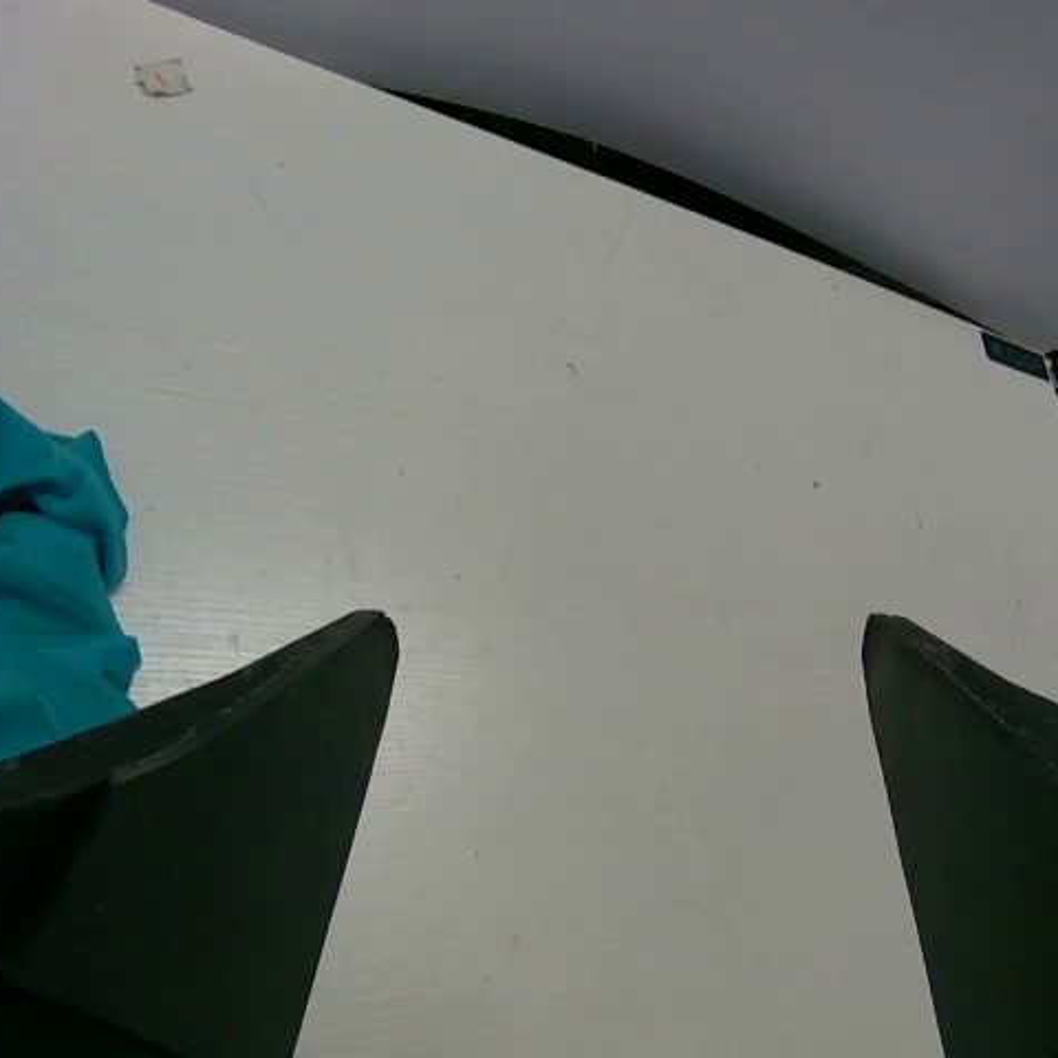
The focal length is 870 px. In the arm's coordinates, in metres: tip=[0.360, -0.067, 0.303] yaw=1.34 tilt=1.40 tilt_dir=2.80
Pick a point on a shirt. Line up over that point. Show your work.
Shirt: at (34, 585)
Going straight down, the gripper lands at: (259, 838)
Offset right in the image ≈ -0.104 m
Offset up in the image ≈ 0.075 m
Image right, in the arm's axes = (cos(yaw), sin(yaw)) = (cos(1.34), sin(1.34)) = (0.229, 0.973)
Image up, in the arm's axes = (-sin(yaw), cos(yaw)) = (-0.973, 0.229)
Move = offset right × image right + offset up × image up = -0.104 × (0.229, 0.973) + 0.075 × (-0.973, 0.229) = (-0.097, -0.084) m
Goal = tip + move = (0.360, -0.067) + (-0.097, -0.084) = (0.263, -0.151) m
Distance to move = √((-0.097)² + (-0.084)²) = 0.128 m
Lined up before moving (within 0.02 m)? 0.128 ≥ 0.02, so no
